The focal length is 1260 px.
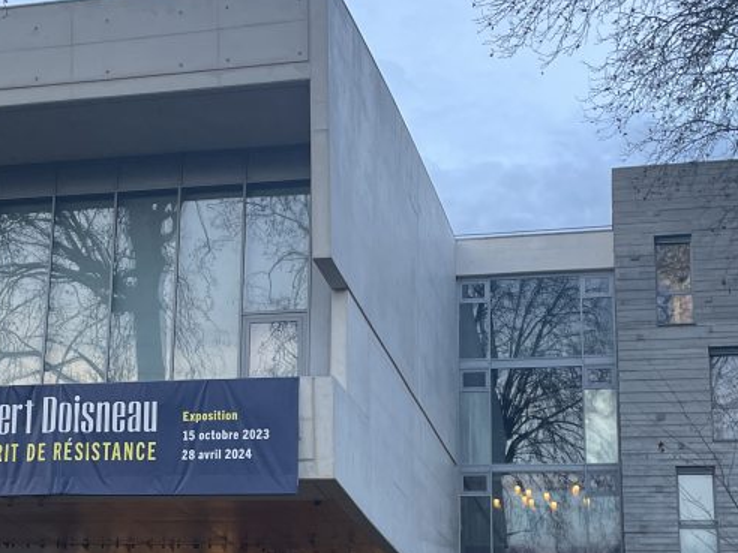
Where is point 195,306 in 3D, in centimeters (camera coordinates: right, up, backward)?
(-290, -50, -2097)

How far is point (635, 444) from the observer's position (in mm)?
27629

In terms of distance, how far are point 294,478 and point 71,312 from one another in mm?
6094

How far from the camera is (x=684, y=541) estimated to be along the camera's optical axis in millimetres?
26988

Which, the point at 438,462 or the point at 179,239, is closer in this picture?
the point at 179,239

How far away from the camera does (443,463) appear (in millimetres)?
28970

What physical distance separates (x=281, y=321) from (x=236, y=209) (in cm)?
226

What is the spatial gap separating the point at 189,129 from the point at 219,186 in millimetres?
1218

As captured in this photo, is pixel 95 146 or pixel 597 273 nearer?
pixel 95 146

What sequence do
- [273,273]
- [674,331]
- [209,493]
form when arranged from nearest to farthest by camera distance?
1. [209,493]
2. [273,273]
3. [674,331]

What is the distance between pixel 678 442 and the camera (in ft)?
89.6

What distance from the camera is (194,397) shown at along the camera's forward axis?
18.2 metres

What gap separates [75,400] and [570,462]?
1476cm

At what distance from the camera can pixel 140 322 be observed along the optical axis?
21059 millimetres

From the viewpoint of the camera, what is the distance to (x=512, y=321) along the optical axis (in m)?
31.8

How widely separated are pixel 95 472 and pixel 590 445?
588 inches

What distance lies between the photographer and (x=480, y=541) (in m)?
30.2

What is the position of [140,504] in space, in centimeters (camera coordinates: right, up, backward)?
(-358, -356, -1931)

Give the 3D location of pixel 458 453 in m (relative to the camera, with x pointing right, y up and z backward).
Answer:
(2.14, -4.30, -30.69)

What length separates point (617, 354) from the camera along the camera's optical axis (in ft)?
94.2

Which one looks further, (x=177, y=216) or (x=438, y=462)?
(x=438, y=462)

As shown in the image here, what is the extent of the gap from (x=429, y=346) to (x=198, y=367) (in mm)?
8263

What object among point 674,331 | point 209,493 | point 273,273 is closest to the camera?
point 209,493
